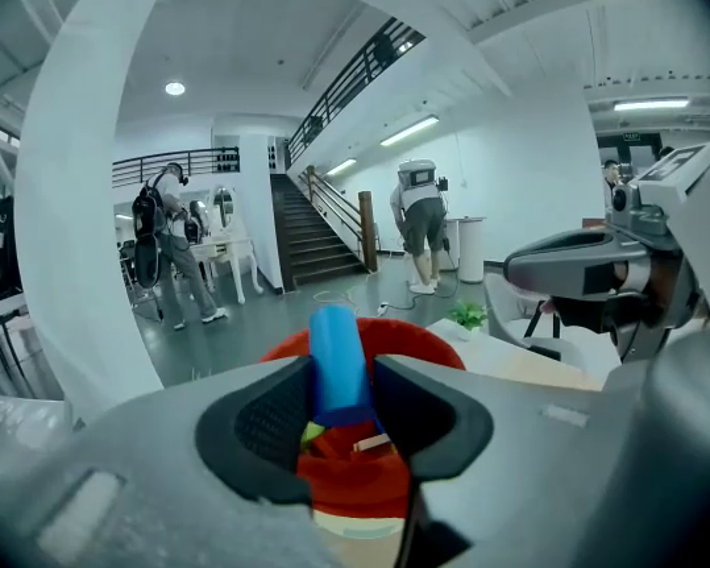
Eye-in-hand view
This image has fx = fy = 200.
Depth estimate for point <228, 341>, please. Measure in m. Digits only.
1.444
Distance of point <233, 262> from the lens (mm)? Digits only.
2015
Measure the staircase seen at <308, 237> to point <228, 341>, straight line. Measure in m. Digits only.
2.379
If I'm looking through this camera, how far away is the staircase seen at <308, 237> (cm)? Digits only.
341.1
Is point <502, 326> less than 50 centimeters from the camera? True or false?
false
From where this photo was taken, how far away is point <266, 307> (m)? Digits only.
2.052
